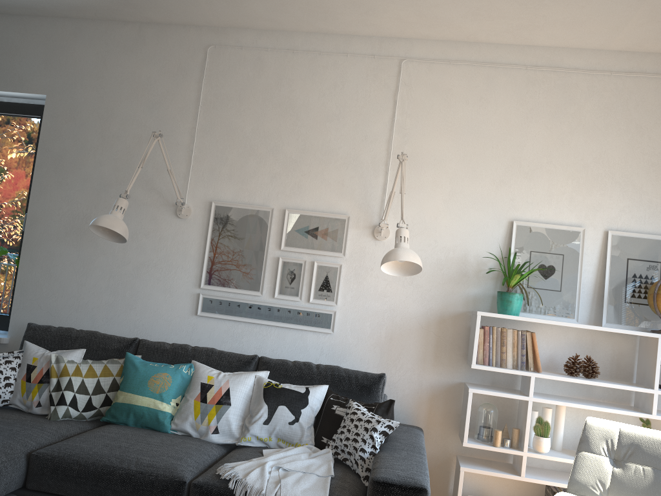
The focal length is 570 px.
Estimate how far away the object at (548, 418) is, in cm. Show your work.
Opposite edges: (550, 407), (551, 435)
Real size ≈ 14.7 cm
Apparent size = √((551 − 550)² + (435 − 407)²) = 28 px
Distance = focal length × real size ÷ apparent size = 570 × 14.7 ÷ 28 = 299.2 cm
